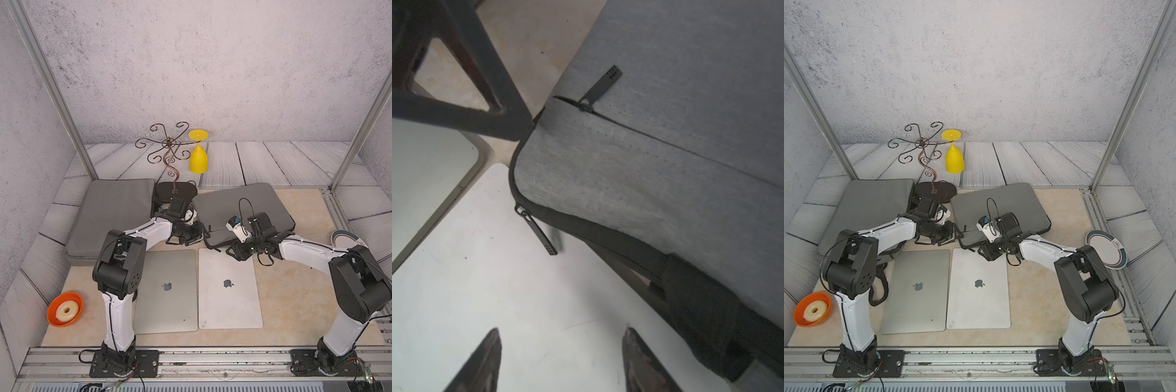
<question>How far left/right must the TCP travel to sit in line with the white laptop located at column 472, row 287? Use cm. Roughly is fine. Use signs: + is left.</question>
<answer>7</answer>
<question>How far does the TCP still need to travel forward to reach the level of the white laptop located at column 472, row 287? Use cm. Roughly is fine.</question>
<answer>6</answer>
